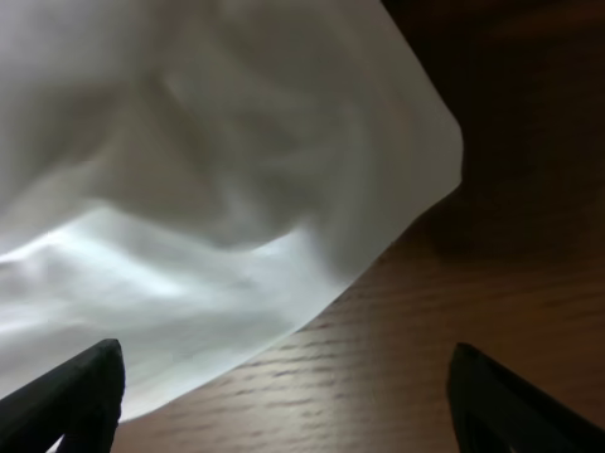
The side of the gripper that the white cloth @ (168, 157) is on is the left.
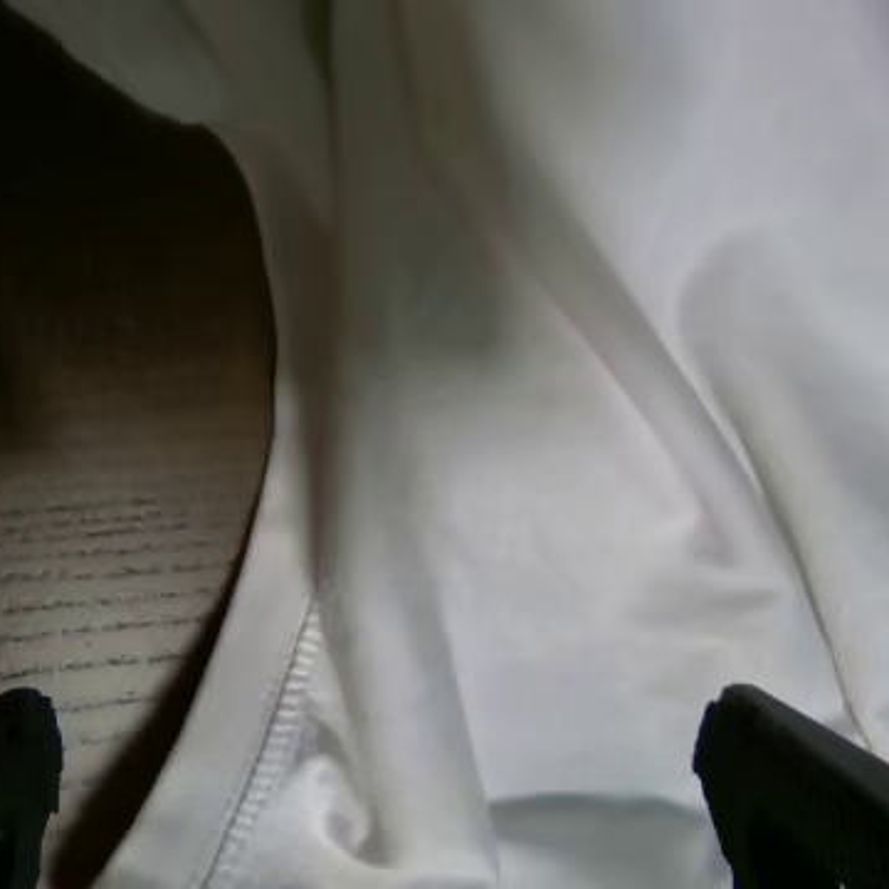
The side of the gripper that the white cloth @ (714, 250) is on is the right.
